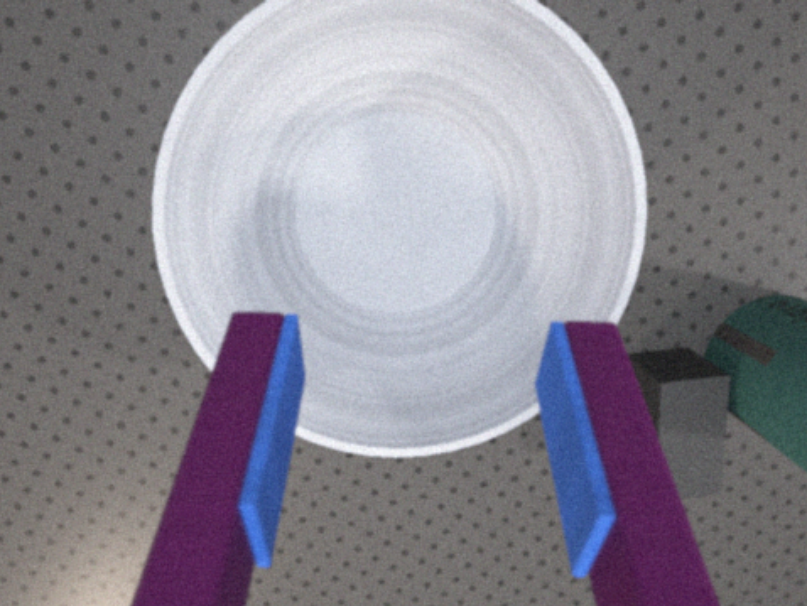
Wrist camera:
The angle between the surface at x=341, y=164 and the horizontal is 0 deg.
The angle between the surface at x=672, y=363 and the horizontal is 90 deg.
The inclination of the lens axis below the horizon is 74 deg.
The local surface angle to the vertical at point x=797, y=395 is 0 deg.
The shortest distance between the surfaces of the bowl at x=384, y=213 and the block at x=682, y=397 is 0.044 metres.
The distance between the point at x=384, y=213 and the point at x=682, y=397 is 0.129 metres.
